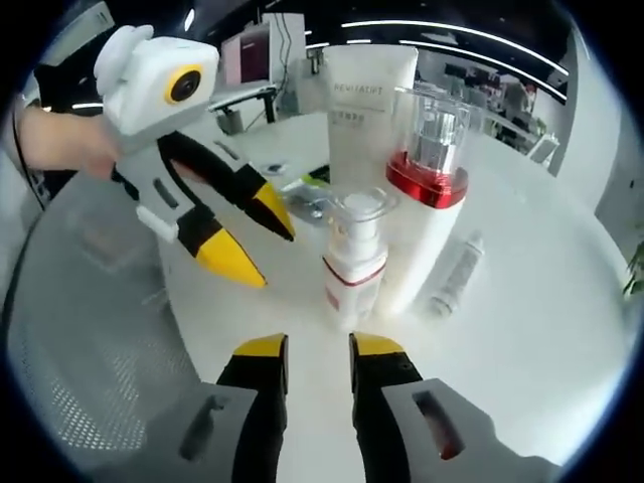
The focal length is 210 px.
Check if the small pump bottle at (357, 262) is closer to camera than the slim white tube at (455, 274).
yes
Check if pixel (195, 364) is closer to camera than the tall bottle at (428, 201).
no
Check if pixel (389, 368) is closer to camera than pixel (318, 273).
yes
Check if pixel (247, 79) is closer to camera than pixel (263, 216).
no
